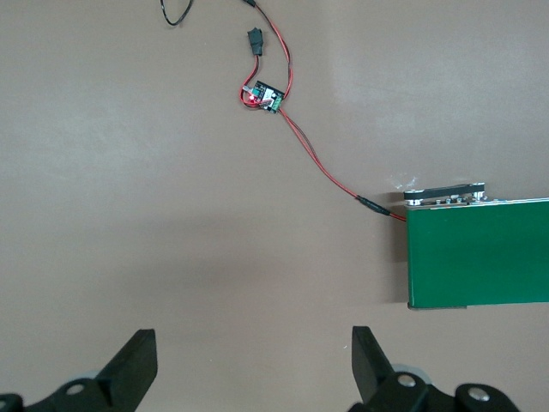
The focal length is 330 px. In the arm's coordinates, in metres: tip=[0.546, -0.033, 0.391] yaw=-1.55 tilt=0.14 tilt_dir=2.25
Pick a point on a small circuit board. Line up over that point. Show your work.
Small circuit board: at (269, 98)
Spot straight below the gripper: (297, 205)
Offset right in the picture ≈ -0.042 m
Offset up in the picture ≈ 0.172 m
Picture right, in the arm's axes = (cos(yaw), sin(yaw)) = (cos(-1.55), sin(-1.55)) = (0.021, -1.000)
Picture up, in the arm's axes = (-sin(yaw), cos(yaw)) = (1.000, 0.021)
Move = offset right × picture right + offset up × picture up = -0.042 × (0.021, -1.000) + 0.172 × (1.000, 0.021) = (0.171, 0.046) m
New position = tip + move = (0.546, -0.033) + (0.171, 0.046) = (0.717, 0.013) m
Length of the move = √(0.171² + 0.046²) = 0.177 m
Already lined up (within 0.02 m)? 0.177 ≥ 0.02, so no
